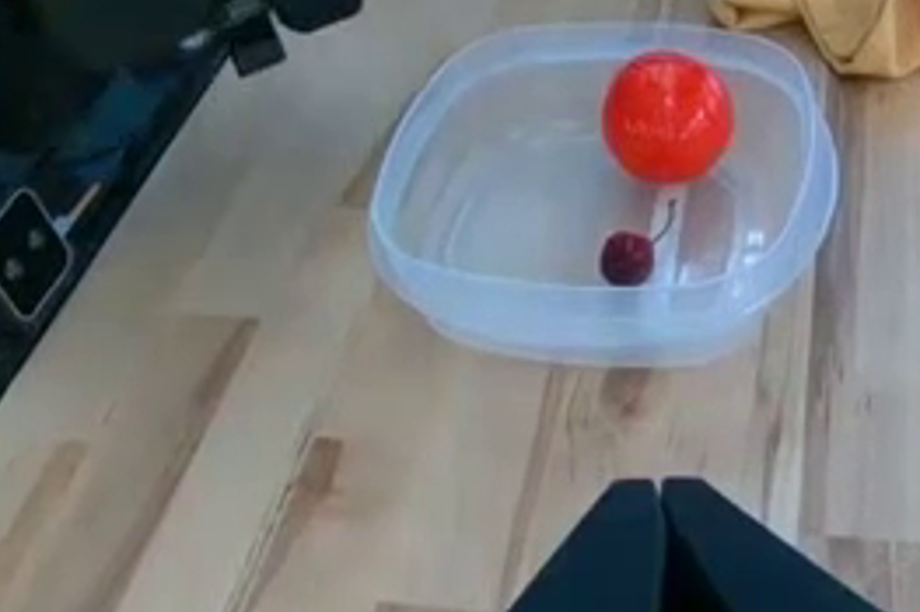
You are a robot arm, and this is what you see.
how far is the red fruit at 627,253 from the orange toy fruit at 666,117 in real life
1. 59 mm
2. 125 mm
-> 1. 59 mm
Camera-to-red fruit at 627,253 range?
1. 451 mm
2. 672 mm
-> 1. 451 mm
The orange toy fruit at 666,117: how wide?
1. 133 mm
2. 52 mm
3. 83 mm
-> 2. 52 mm
